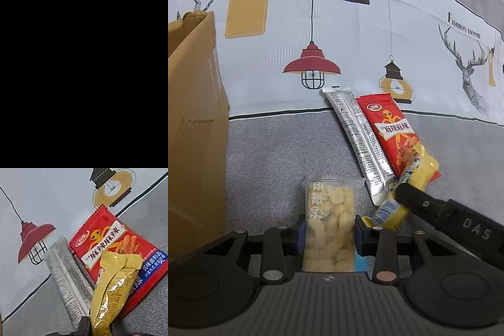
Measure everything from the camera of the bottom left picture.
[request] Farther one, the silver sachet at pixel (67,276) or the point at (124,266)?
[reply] the silver sachet at pixel (67,276)
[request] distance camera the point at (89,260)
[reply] Roughly 22.5 centimetres.
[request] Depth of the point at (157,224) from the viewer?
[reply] About 19.9 centimetres.
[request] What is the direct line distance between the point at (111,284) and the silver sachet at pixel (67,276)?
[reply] Roughly 10.6 centimetres in a straight line.
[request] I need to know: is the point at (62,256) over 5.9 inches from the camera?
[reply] yes
